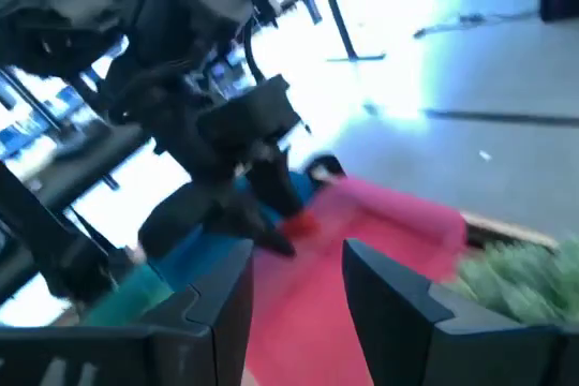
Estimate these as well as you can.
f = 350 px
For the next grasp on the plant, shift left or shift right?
right
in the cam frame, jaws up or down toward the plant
down
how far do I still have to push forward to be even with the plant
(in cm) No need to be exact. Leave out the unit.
8
